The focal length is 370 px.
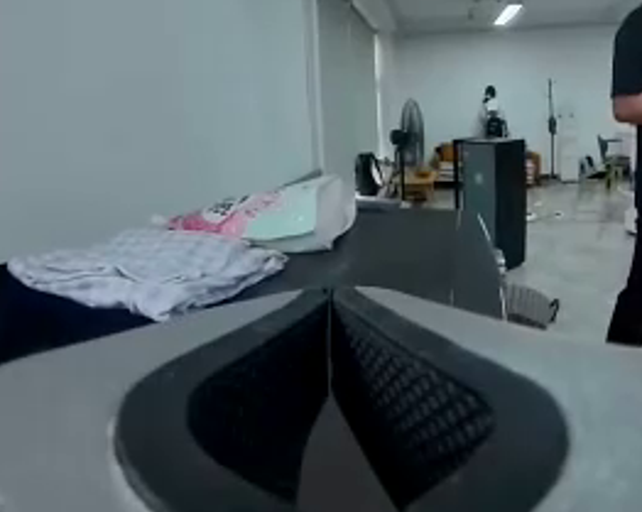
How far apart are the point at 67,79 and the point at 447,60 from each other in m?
4.941

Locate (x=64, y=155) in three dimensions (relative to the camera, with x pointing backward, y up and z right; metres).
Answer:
(-0.648, 0.164, -0.514)

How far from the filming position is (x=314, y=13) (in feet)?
5.810

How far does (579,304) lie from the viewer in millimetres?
2234

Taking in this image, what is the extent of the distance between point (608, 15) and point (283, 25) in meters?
5.621

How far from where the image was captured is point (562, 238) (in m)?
3.225

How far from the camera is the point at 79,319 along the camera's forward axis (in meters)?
0.321

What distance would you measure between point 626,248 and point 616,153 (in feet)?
9.234

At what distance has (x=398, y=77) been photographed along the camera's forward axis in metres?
4.607

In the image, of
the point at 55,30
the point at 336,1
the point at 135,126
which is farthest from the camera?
the point at 336,1

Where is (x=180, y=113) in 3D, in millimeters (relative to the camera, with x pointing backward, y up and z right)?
(-956, 377, -404)

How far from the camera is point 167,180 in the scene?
0.959 meters

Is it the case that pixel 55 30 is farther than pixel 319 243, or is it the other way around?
pixel 55 30

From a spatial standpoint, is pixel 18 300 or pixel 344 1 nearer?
pixel 18 300

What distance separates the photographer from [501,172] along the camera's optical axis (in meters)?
2.582

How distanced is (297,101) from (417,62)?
3.552m

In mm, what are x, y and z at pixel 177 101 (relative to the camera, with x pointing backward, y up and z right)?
(-934, 406, -408)

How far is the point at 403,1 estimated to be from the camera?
3.836 metres

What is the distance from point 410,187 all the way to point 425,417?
450.2 cm

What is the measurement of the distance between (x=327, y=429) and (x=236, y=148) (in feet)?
3.906

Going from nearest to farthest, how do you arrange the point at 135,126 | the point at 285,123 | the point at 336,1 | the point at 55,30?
the point at 55,30 < the point at 135,126 < the point at 285,123 < the point at 336,1

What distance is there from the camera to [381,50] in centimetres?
444.1

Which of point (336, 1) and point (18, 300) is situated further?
point (336, 1)
